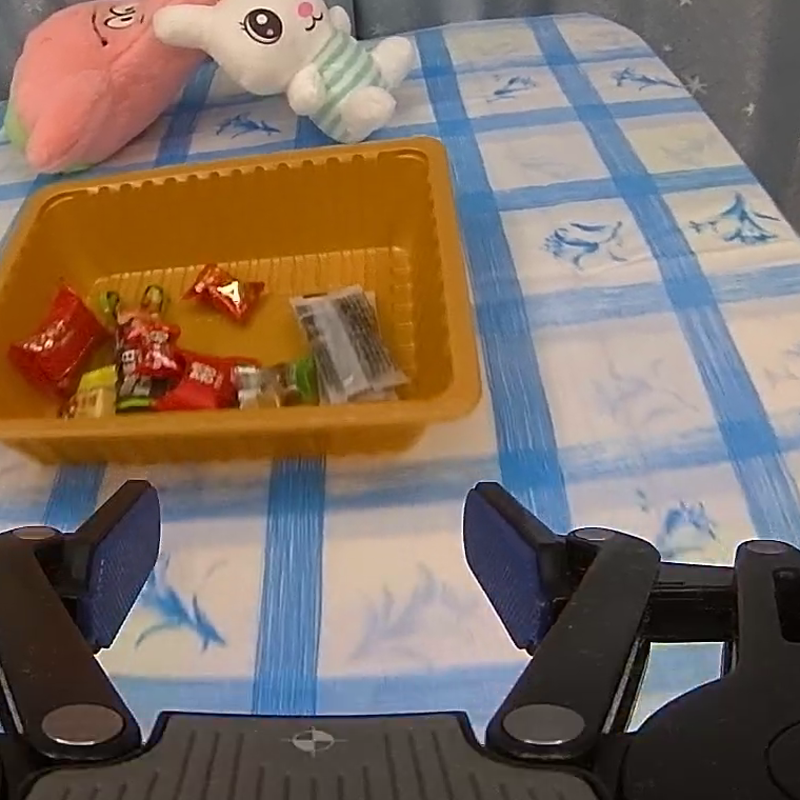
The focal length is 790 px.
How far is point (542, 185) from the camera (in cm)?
53.1
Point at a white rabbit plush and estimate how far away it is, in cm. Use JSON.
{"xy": [270, 30], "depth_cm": 54.8}
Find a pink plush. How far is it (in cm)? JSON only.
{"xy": [94, 77], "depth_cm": 58.5}
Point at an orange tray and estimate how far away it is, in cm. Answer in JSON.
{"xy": [334, 215], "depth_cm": 49.1}
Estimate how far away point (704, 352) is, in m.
0.396
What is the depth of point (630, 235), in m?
0.475
